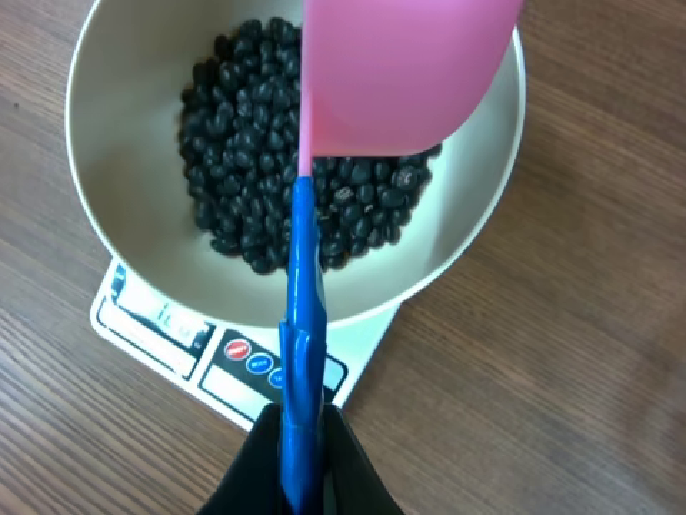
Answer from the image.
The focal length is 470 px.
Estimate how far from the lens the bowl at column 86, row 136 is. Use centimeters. 17.6 cm
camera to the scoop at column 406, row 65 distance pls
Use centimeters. 10.0 cm
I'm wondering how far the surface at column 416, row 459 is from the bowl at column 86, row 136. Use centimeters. 22.9 cm
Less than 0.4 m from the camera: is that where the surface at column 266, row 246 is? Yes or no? yes
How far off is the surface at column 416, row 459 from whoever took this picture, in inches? 10.2 in
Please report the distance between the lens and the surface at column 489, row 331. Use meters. 0.257 m
